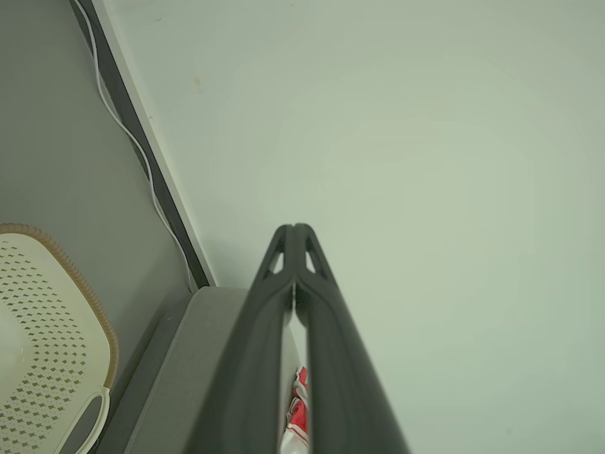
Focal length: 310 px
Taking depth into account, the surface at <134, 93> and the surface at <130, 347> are 54 centimetres apart.
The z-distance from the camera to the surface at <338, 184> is 65 centimetres.
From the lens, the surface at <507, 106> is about 52 centimetres away.
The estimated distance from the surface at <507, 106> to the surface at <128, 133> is 73 centimetres.
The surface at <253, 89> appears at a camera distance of 58 centimetres.
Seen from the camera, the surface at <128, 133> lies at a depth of 64 centimetres.
